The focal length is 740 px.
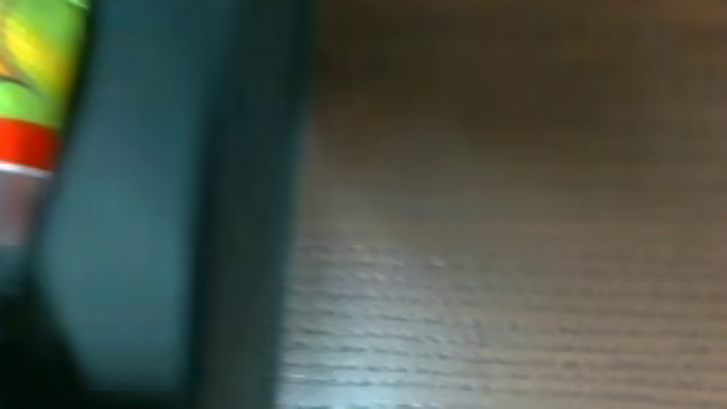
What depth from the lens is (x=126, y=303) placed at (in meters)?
0.143

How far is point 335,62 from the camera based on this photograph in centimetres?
15.3

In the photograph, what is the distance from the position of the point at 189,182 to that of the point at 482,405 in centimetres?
7.8

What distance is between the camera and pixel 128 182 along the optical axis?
0.143 m

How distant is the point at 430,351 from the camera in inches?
6.32

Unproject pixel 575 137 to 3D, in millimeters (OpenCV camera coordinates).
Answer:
(42, -13, 156)

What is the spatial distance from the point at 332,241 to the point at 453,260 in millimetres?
25

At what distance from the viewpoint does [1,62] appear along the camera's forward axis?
0.132m

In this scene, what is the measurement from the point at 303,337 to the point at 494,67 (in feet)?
0.226

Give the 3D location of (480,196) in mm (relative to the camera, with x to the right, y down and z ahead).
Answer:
(23, -2, 157)

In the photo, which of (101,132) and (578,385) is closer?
(101,132)

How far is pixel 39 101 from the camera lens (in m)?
0.135

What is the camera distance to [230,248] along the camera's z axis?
0.151m

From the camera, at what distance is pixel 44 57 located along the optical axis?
135mm

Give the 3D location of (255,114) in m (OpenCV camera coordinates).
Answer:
(-0.023, -0.019, 0.153)

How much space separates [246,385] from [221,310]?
1.9 cm

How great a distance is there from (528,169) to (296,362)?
0.208 ft

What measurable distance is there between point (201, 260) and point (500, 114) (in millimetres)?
68

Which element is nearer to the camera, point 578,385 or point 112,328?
point 112,328

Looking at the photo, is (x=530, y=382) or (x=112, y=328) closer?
(x=112, y=328)

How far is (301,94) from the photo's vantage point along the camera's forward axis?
153mm
